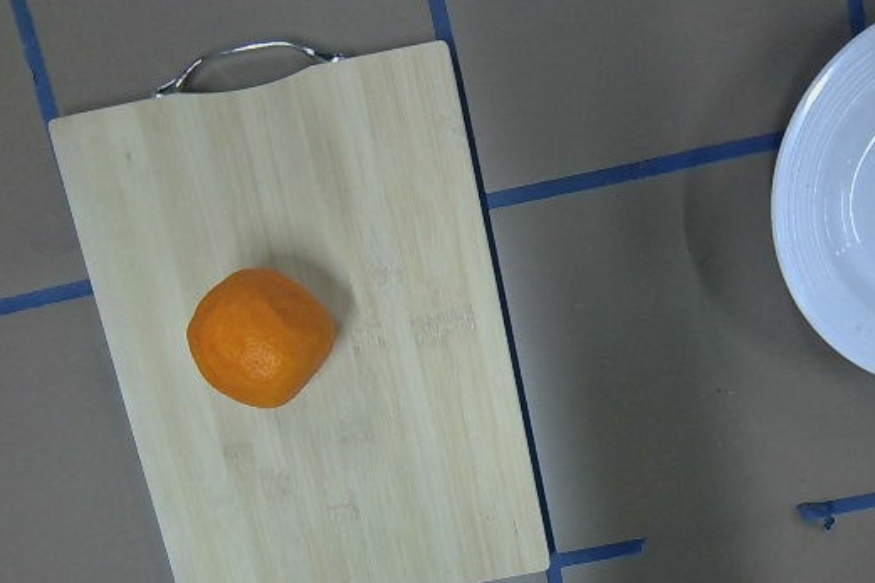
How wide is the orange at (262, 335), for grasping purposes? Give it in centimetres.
Looks like 7.1 centimetres.

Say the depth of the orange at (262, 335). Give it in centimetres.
I'd say 42.0 centimetres.

